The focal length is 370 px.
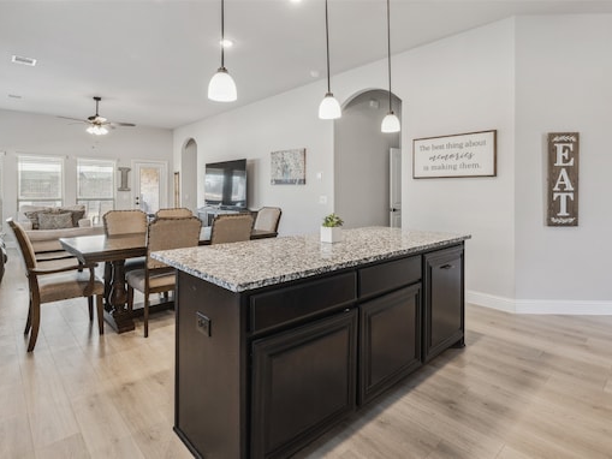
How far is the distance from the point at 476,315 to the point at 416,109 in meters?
2.37

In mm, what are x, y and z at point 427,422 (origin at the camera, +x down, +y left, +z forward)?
(1019, -636, 1988)

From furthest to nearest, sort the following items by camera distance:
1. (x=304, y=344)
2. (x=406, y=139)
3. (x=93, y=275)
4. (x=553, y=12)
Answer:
(x=406, y=139)
(x=553, y=12)
(x=93, y=275)
(x=304, y=344)

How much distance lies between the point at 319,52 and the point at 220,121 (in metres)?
3.77

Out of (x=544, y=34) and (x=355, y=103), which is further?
(x=355, y=103)

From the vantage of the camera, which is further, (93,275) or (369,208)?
(369,208)

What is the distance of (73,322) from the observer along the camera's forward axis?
130 inches

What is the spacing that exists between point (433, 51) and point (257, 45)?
6.48ft

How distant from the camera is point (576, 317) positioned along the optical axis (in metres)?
3.67

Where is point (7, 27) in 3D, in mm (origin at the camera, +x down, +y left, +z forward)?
(-2081, 3066, 3608)

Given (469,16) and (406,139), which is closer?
(469,16)

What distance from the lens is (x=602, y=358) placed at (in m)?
2.77

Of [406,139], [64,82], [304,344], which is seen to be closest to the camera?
[304,344]

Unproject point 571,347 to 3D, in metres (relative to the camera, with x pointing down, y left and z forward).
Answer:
(0.91, -2.04, 2.96)

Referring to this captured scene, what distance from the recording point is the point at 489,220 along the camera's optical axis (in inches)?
154

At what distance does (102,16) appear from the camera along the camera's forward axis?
3427 mm

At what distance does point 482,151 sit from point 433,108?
77 centimetres

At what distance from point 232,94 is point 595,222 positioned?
11.8ft

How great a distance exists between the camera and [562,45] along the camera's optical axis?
12.0ft

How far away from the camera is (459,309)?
2.87 metres

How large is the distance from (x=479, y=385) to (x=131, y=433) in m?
2.04

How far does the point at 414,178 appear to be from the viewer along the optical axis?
447 centimetres

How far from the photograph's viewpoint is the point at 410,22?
372cm
